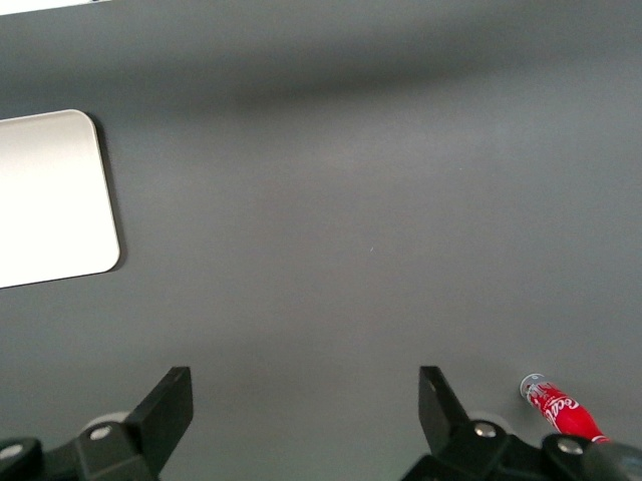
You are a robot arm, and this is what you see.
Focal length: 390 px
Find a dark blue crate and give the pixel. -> This photo doesn't show any dark blue crate.
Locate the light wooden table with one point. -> I can't find the light wooden table in this picture.
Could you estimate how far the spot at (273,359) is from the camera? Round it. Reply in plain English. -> Estimated at 66 cm.
